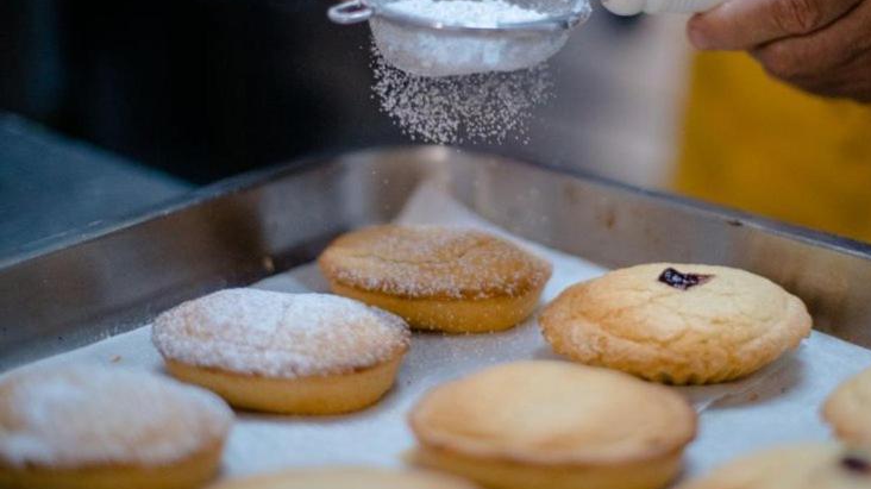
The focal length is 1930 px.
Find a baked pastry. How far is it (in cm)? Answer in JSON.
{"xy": [555, 433], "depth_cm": 52.3}
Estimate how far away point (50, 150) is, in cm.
72.9
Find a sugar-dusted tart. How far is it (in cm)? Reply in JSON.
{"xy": [284, 349], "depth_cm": 56.7}
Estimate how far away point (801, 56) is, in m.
0.657
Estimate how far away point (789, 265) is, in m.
0.643
